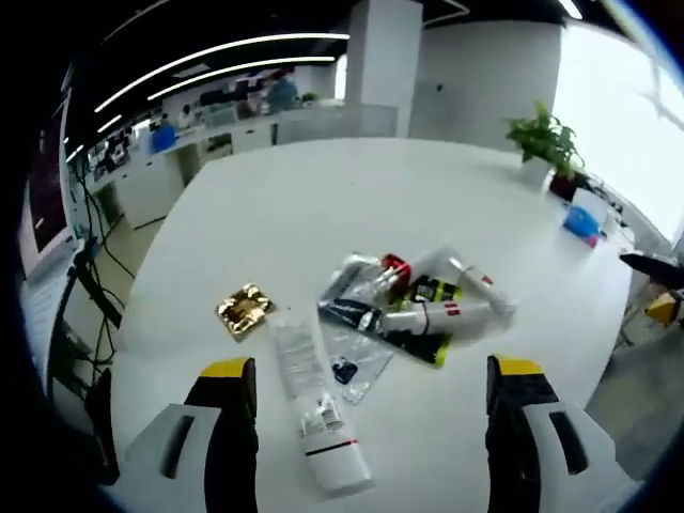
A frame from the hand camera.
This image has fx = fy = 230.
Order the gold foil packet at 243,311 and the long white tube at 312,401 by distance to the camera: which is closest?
long white tube
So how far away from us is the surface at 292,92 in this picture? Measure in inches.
111.4
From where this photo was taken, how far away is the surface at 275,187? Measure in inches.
19.2
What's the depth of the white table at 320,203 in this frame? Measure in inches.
16.9
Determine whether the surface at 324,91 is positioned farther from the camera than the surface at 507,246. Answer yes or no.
yes
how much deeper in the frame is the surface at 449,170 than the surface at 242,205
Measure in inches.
9.4
